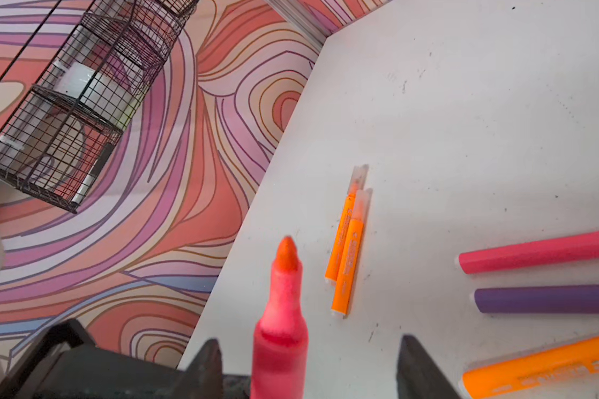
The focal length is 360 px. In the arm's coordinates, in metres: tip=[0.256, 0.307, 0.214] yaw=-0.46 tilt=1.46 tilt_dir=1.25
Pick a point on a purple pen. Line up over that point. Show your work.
Purple pen: pixel (561, 300)
Spot straight below the gripper: (299, 356)
Error right in the picture ≈ 0.030 m
Error up in the picture ≈ 0.077 m
Picture right, in the arm's axes = (cos(yaw), sin(yaw)) = (cos(-0.46), sin(-0.46)) = (0.896, -0.444)
Picture up, in the arm's axes = (-sin(yaw), cos(yaw)) = (0.444, 0.896)
Move = error right · picture right + error up · picture up = 0.030 · (0.896, -0.444) + 0.077 · (0.444, 0.896) = (0.061, 0.056) m
Target = tip + move = (0.256, 0.307) + (0.061, 0.056) = (0.317, 0.363) m
Distance to move = √(0.061² + 0.056²) = 0.083 m
Lined up before moving (within 0.02 m)? 0.083 ≥ 0.02, so no
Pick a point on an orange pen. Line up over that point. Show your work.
Orange pen: pixel (544, 365)
Spot straight below the gripper: (299, 356)
Error right in the picture ≈ 0.004 m
Error up in the picture ≈ 0.051 m, after correcting for the viewing angle (in raw pixels, the point is below the landing spot)
Picture right, in the arm's axes = (cos(yaw), sin(yaw)) = (cos(-0.46), sin(-0.46)) = (0.896, -0.444)
Picture up, in the arm's axes = (-sin(yaw), cos(yaw)) = (0.444, 0.896)
Move = error right · picture right + error up · picture up = 0.004 · (0.896, -0.444) + 0.051 · (0.444, 0.896) = (0.026, 0.044) m
Target = tip + move = (0.256, 0.307) + (0.026, 0.044) = (0.282, 0.351) m
Distance to move = √(0.026² + 0.044²) = 0.051 m
Lined up before moving (within 0.02 m)? 0.051 ≥ 0.02, so no
